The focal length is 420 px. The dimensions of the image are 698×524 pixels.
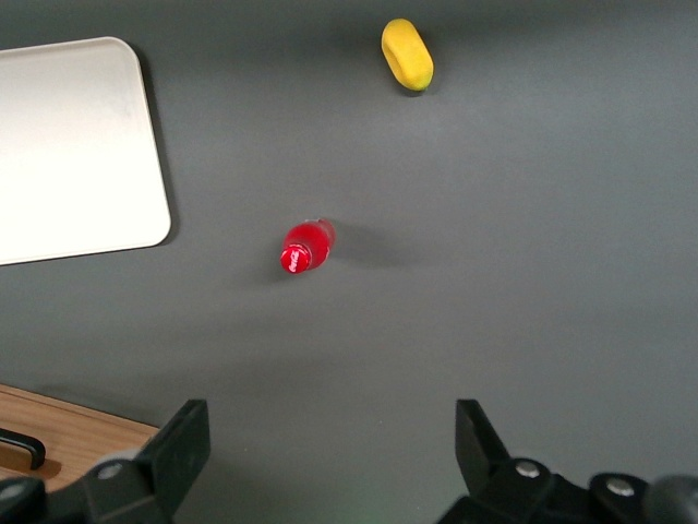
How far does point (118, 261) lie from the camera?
0.590 m

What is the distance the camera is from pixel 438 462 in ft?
2.103

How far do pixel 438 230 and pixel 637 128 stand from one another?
0.289 m

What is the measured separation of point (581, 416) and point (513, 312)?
199mm

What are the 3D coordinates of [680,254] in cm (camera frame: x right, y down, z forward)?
(45.1, -1.1, 57.5)

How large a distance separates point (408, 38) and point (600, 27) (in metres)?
0.264

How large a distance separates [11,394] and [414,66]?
2.329 feet

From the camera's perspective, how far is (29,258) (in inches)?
23.14

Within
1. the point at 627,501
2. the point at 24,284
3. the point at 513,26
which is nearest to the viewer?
the point at 627,501

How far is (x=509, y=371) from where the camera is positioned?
61.2 cm

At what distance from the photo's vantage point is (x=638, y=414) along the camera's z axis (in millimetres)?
624

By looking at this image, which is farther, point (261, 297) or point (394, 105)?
point (261, 297)

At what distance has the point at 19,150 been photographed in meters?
0.563

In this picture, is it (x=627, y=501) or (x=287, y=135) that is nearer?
(x=627, y=501)

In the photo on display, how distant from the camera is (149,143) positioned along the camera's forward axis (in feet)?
1.845

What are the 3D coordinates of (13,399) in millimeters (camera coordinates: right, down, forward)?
(-488, 196, 597)

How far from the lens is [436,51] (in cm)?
53.3

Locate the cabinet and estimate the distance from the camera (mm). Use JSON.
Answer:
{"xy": [60, 438], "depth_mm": 561}
